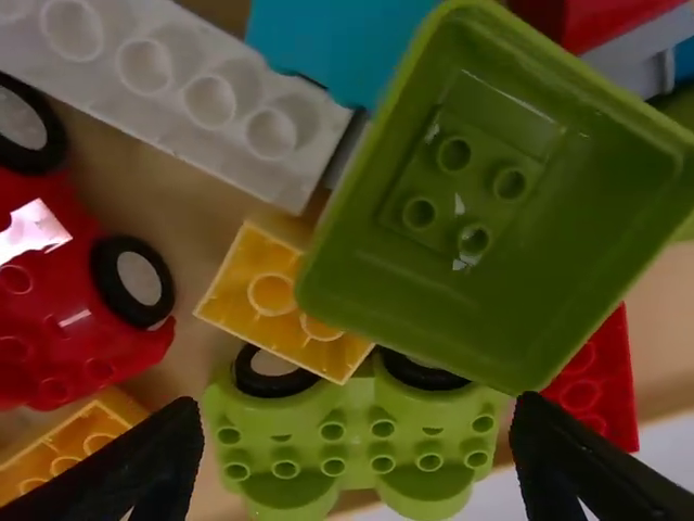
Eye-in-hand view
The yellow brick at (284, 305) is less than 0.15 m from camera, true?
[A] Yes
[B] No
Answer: [A]
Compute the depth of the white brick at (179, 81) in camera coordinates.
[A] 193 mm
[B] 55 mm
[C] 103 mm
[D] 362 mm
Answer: [C]
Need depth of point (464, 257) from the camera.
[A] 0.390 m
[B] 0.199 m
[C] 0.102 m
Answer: [C]
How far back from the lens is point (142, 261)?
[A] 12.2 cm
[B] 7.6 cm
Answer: [A]
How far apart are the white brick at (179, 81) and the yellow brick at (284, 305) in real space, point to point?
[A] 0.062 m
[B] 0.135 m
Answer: [A]
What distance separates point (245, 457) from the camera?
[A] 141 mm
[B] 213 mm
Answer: [A]
